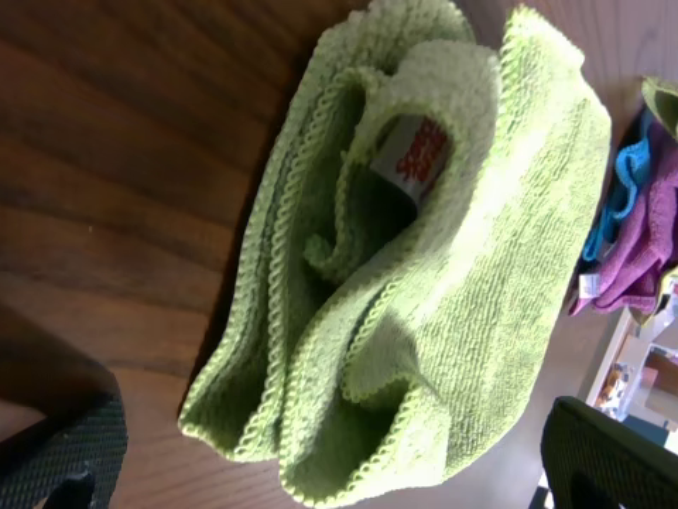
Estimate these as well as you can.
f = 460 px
Along the tool axis, the green cloth seen at (x=363, y=382) sits beyond the tool tip by 1.5 centimeters.
In the left-right direction, the green cloth seen at (x=363, y=382) is displaced from the claw by 0.9 centimeters to the right.
